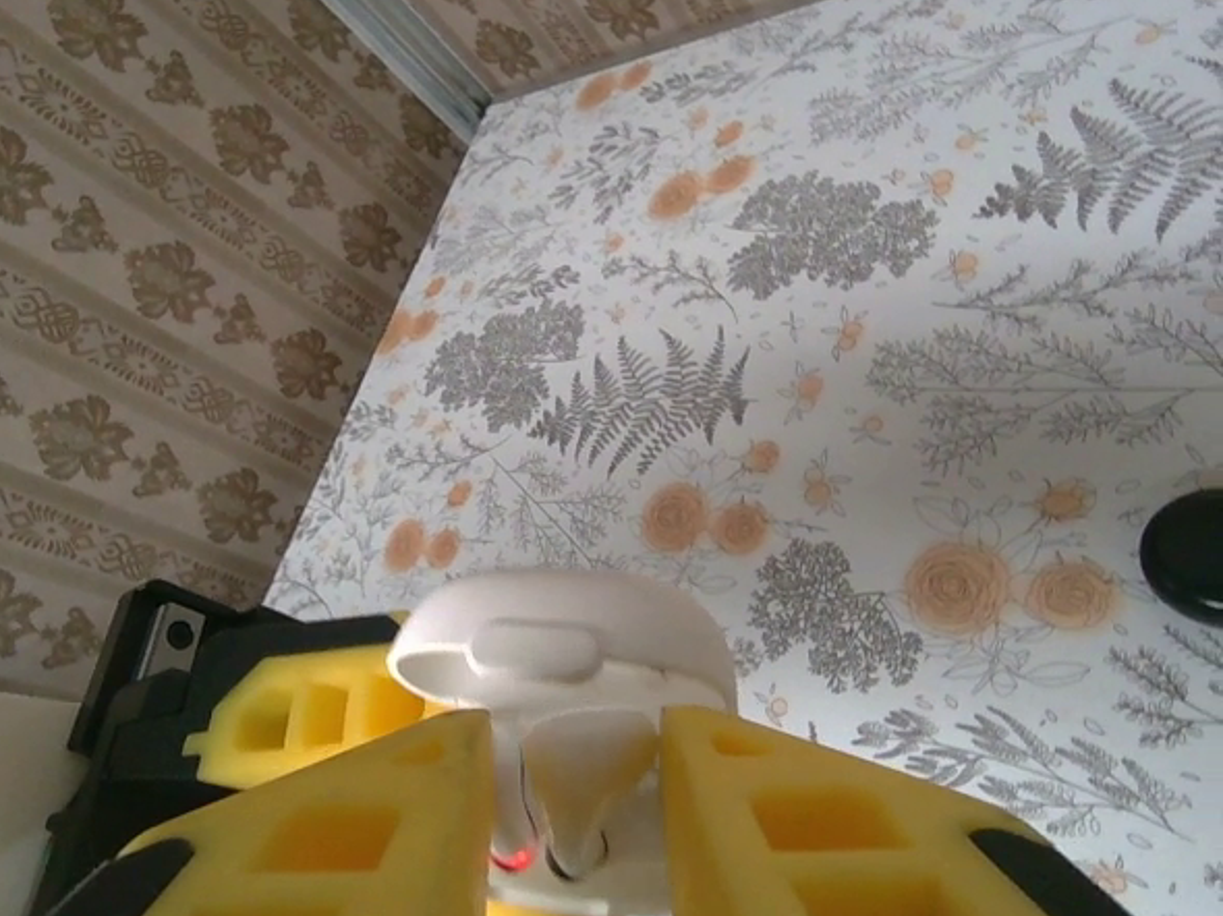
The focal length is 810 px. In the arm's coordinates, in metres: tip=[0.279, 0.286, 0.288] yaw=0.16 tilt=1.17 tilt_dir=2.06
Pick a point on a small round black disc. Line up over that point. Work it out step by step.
Small round black disc: pixel (1184, 535)
Spot straight below the gripper: (576, 745)
Offset right in the picture: about 0.080 m
Offset up in the picture: about 0.106 m
Picture right, in the arm's axes = (cos(yaw), sin(yaw)) = (cos(0.16), sin(0.16)) = (0.987, 0.159)
Picture up, in the arm's axes = (-sin(yaw), cos(yaw)) = (-0.159, 0.987)
Move = offset right * picture right + offset up * picture up = 0.080 * (0.987, 0.159) + 0.106 * (-0.159, 0.987) = (0.062, 0.117) m
Target = tip + move = (0.279, 0.286) + (0.062, 0.117) = (0.341, 0.403) m
Length of the move = sqrt(0.062^2 + 0.117^2) = 0.132 m
Lined up to begin with (within 0.02 m)? 0.132 >= 0.02, so no
